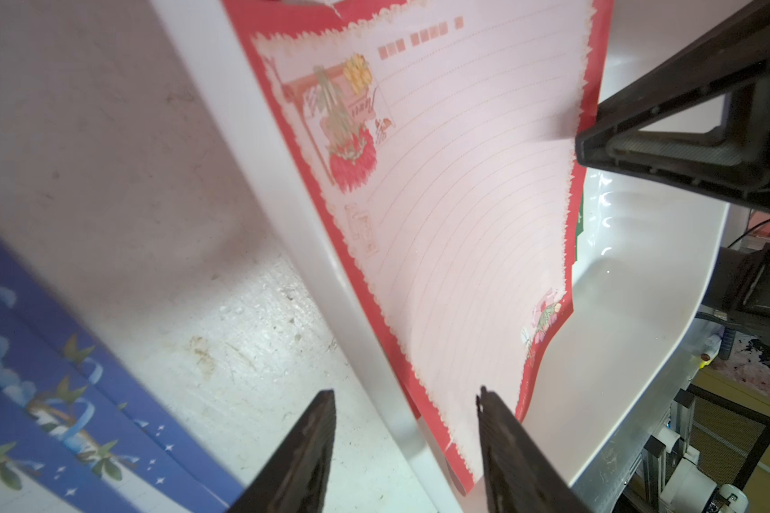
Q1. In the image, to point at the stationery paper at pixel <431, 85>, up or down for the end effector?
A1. The answer is up.

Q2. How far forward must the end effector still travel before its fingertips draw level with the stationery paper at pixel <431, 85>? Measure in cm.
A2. About 6.7 cm.

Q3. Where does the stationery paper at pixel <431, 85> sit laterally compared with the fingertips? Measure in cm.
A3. Looks like 1.0 cm right.

